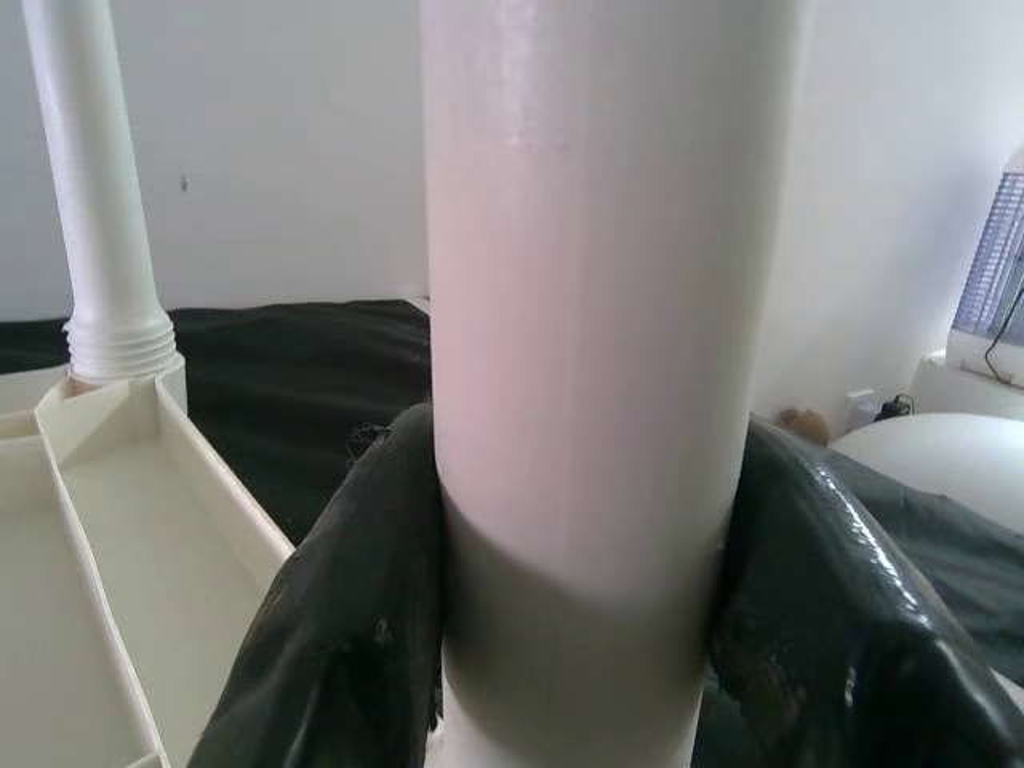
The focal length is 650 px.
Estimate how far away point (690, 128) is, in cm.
5.4
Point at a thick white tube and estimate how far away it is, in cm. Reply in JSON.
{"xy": [605, 135], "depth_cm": 5.4}
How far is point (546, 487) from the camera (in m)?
0.062
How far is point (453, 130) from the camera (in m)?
0.061
